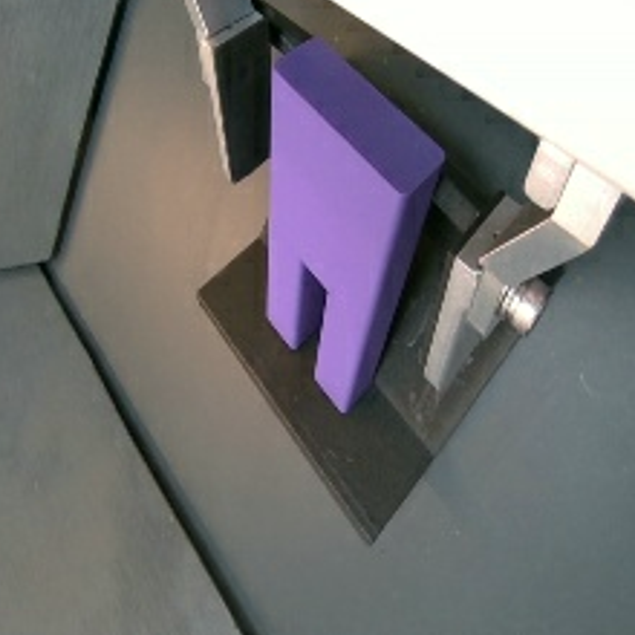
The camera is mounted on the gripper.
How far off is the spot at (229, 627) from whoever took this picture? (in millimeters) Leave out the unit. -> 263
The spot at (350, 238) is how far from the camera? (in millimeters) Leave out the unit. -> 140
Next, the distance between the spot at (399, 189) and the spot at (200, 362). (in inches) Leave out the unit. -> 7.4
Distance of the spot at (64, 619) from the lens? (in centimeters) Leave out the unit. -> 26.5
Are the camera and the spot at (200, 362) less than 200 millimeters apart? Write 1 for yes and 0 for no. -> 0
